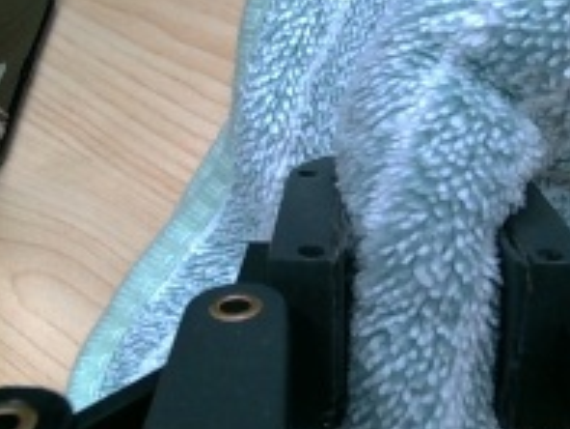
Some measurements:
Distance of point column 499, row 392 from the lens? 7.8 centimeters
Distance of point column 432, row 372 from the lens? 7.5 centimeters
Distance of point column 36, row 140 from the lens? 23.3 centimeters
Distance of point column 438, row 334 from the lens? 7.5 centimeters
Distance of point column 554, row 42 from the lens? 7.4 centimeters
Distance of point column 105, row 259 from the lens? 19.6 centimeters
